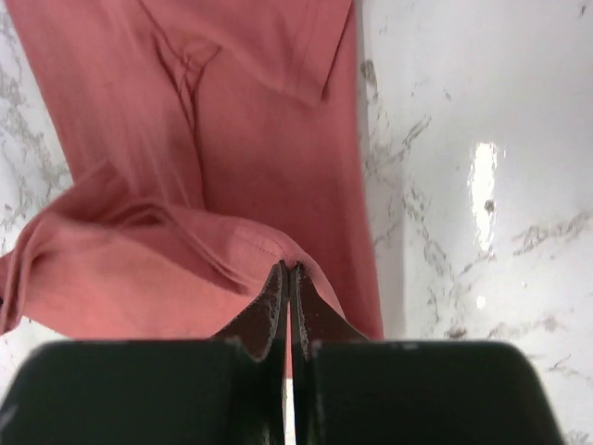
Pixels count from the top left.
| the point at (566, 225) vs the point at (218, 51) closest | point at (566, 225) |
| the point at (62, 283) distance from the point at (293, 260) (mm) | 173 |
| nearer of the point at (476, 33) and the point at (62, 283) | point at (476, 33) |
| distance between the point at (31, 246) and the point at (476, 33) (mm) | 264 |
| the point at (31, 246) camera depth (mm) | 210 |
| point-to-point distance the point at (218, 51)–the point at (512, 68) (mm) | 156 |
